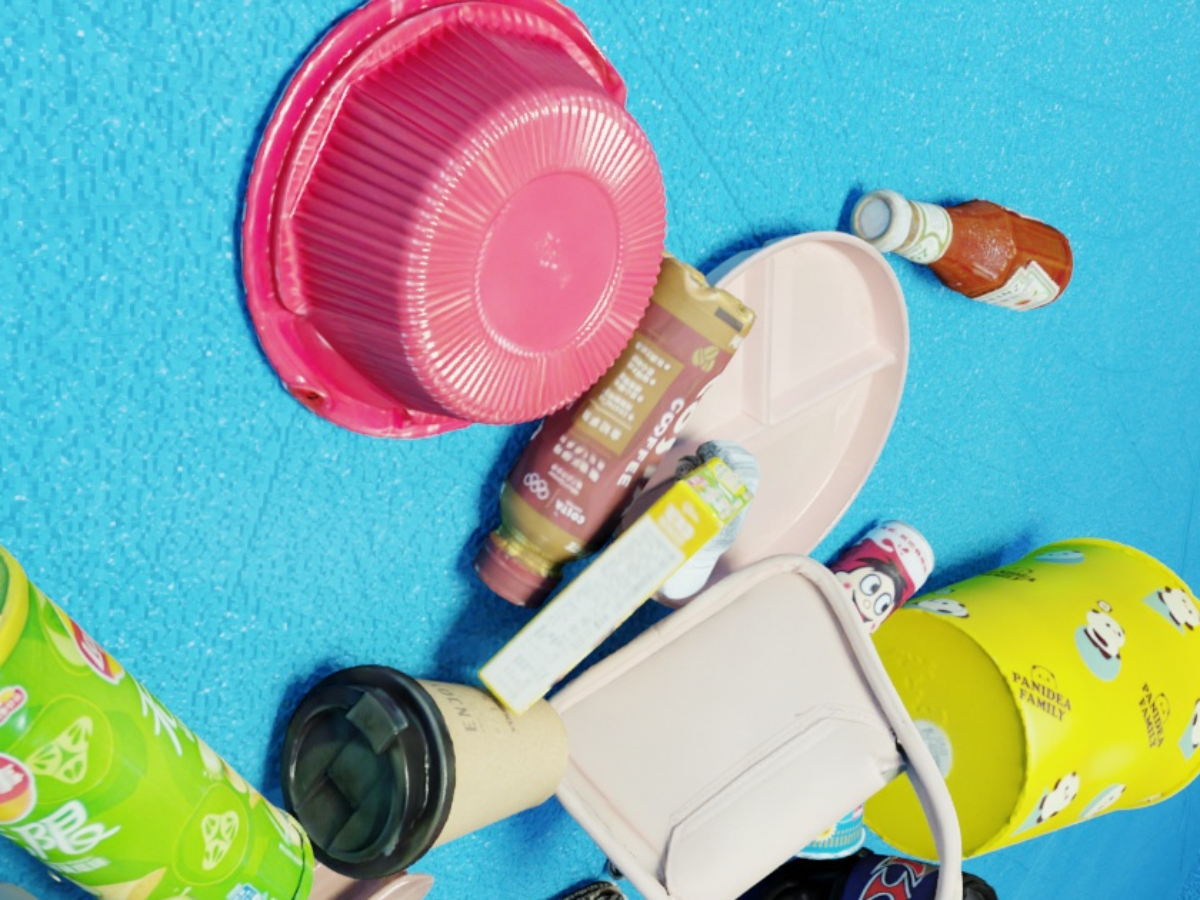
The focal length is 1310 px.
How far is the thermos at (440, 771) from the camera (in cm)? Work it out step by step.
Edges: (279, 768), (566, 768)
True size across the line of sight ≈ 13.5 cm
Size in pixels = 566 − 279 = 287 px
Depth = focal length × true size ÷ size in pixels = 1310 × 13.5 ÷ 287 = 61.6 cm
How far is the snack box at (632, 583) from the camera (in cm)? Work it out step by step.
Edges: (496, 698), (736, 471)
True size across the line of sight ≈ 16.1 cm
Size in pixels = √((736 − 496)² + (698 − 471)²) = 330 px
Depth = focal length × true size ÷ size in pixels = 1310 × 16.1 ÷ 330 = 63.9 cm
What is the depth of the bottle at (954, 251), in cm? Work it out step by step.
Edges: (856, 202), (1066, 286)
True size across the line of sight ≈ 13.8 cm
Size in pixels = √((1066 − 856)² + (286 − 202)²) = 226 px
Depth = focal length × true size ÷ size in pixels = 1310 × 13.8 ÷ 226 = 80.0 cm
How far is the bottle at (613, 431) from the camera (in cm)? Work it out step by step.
Edges: (713, 286), (494, 589)
True size across the line of sight ≈ 17.5 cm
Size in pixels = √((713 − 494)² + (589 − 286)²) = 374 px
Depth = focal length × true size ÷ size in pixels = 1310 × 17.5 ÷ 374 = 61.3 cm
